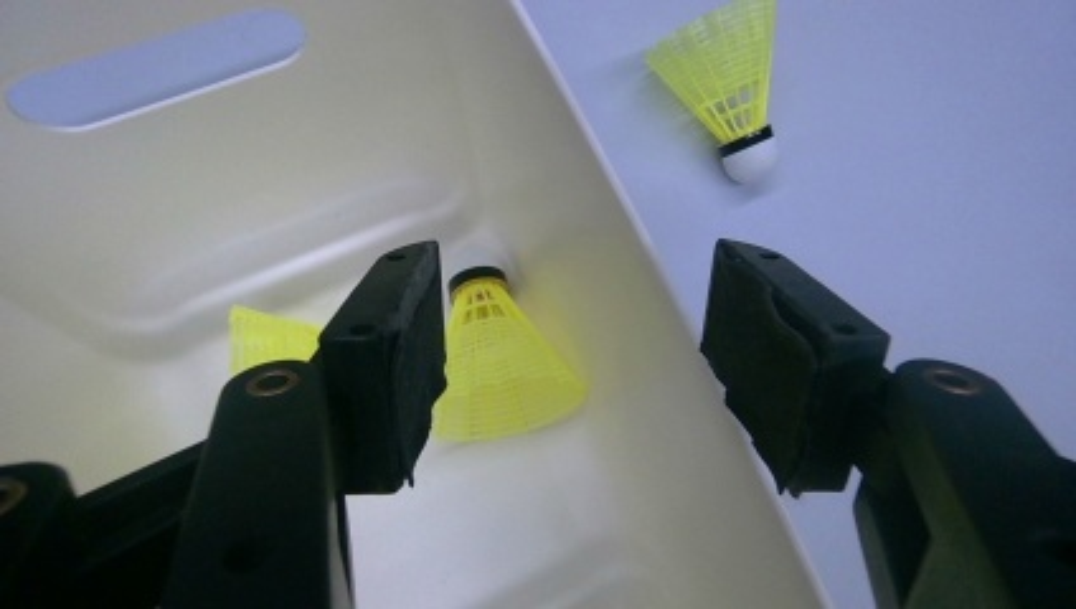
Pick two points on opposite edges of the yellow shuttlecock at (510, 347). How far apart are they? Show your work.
Real size ≈ 6.2 cm
Opposite edges: (510, 293), (510, 435)
Size in pixels = 435 − 293 = 142 px
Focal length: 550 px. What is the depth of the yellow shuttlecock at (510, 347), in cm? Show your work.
Depth = focal length × real size / size in pixels = 550 × 6.2 / 142 = 24.0 cm
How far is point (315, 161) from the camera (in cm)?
23.2
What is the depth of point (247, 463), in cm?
6.0
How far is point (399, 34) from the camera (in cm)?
18.2
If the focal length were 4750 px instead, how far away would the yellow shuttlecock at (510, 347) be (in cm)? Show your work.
Depth = focal length × real size / size in pixels = 4750 × 6.2 / 142 = 207.4 cm
